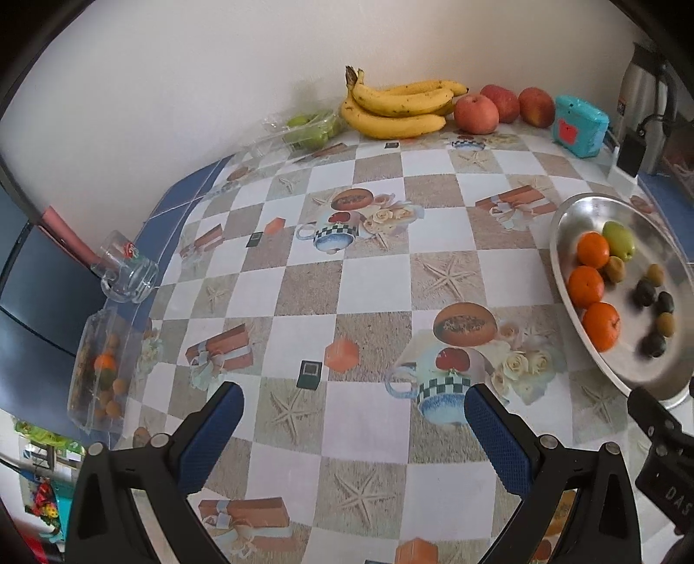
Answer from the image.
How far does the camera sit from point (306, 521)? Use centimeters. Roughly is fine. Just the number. 15
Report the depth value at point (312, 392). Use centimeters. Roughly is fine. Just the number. 21
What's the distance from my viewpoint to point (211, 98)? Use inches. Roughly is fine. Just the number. 16
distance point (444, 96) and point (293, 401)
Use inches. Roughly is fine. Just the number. 18
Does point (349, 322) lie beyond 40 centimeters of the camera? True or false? False
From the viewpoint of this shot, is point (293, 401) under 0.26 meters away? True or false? True
